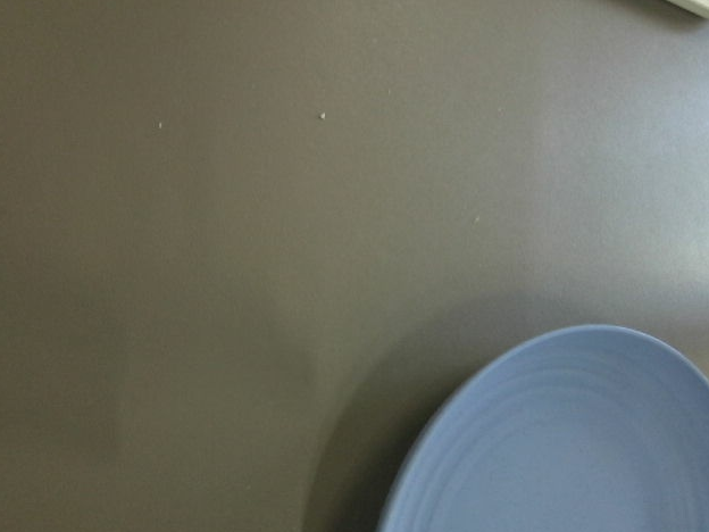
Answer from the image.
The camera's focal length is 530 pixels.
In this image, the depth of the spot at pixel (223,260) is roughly 206 mm.
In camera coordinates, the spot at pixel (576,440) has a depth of 259 mm.
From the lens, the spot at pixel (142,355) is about 193 mm away.
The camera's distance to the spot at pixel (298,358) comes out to 215 mm.
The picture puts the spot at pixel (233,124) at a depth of 212 mm.
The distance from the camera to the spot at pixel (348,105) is 232 mm.
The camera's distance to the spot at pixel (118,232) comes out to 193 mm.
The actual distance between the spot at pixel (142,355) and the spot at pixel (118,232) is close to 46 mm.
